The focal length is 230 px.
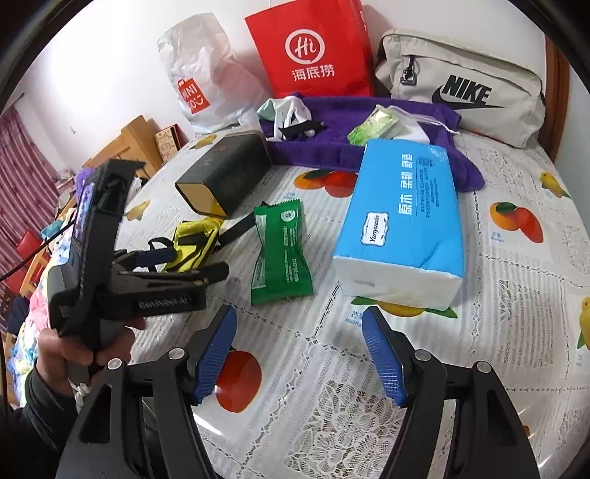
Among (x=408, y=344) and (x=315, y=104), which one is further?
(x=315, y=104)

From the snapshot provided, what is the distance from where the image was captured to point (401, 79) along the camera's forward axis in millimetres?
295

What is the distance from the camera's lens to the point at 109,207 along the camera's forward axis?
101 millimetres

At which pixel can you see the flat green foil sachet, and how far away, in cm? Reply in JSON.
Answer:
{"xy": [280, 251], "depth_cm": 21.5}

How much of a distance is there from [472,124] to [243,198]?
1.348ft

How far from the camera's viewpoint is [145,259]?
0.202 m

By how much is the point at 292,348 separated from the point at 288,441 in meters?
0.076

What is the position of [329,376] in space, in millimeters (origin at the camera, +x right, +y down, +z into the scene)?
(21, 90, 145)

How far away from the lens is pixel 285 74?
1.282 ft

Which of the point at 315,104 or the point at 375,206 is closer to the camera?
the point at 375,206

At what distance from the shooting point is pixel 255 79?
42.6cm

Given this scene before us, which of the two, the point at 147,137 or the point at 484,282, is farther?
the point at 147,137

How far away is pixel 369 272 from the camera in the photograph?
0.463ft

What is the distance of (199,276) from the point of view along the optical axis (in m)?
0.169

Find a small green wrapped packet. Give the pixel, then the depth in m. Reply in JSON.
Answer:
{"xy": [376, 125], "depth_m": 0.246}

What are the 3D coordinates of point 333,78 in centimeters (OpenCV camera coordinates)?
(6.9, -35.6, 36.6)

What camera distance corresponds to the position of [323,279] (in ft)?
0.636

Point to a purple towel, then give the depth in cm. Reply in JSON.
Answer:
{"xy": [350, 147], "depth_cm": 24.6}

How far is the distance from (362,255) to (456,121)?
0.331 metres

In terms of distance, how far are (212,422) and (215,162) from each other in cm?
27.9
